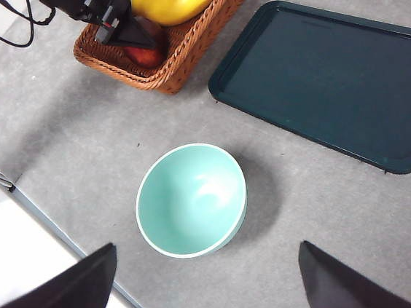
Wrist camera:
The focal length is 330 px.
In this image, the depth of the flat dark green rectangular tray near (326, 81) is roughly 0.382 meters.
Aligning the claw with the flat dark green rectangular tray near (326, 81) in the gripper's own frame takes 0.137 meters to the right and 0.034 meters up.
